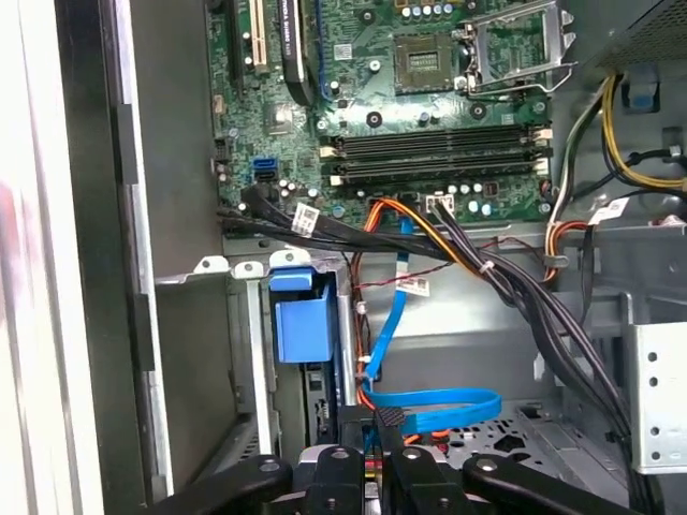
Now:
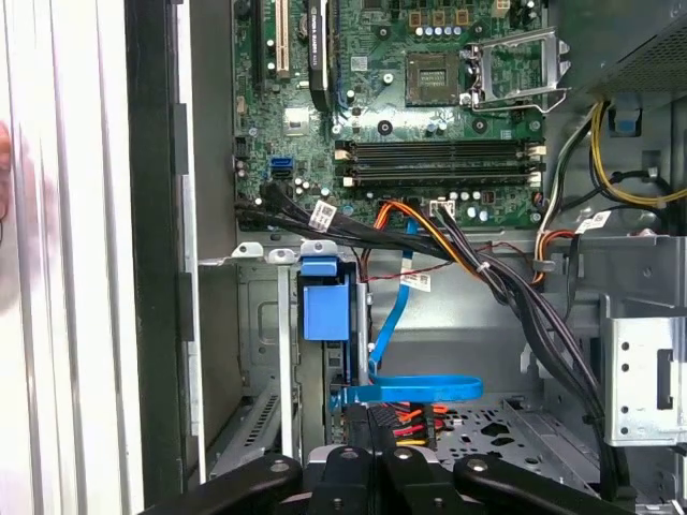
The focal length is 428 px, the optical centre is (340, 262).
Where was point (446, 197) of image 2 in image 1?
[443, 192]
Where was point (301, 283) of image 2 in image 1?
[273, 299]
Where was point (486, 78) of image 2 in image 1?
[483, 59]
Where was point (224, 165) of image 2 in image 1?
[204, 170]
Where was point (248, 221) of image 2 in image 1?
[233, 228]
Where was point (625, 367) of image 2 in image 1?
[653, 381]
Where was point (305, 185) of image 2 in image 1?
[291, 186]
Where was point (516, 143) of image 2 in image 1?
[520, 127]
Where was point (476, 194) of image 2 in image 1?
[477, 186]
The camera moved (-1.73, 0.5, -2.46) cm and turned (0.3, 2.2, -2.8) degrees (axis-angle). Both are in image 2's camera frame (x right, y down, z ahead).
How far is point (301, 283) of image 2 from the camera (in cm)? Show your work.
Same point in image 1: (273, 299)
Lens distortion: small
Without the rotation = (273, 299) rotated by (-0.3, -2.2, 2.8) degrees = (254, 298)
Shift in x = 254 - 301 = -47 px
Pixels from centre = 254 - 340 = -86 px
Depth = (focal length · move right - pixels from centre · move ahead) / shift = (428 · (-1.73) - (-86) · (-2.46)) / (-47) = (-740.44 - 211.56) / (-47) = -952 / (-47) = 20.3 cm
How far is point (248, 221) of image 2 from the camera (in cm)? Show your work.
Same point in image 1: (233, 228)
Lens distortion: small
Without the rotation = (233, 228) rotated by (-0.3, -2.2, 2.8) degrees = (217, 224)
Shift in x = 217 - 248 = -31 px
Pixels from centre = 217 - 340 = -123 px
Depth = (focal length · move right - pixels from centre · move ahead) / shift = (428 · (-1.73) - (-123) · (-2.46)) / (-31) = (-740.44 - 302.58) / (-31) = -1043.02 / (-31) = 33.6 cm
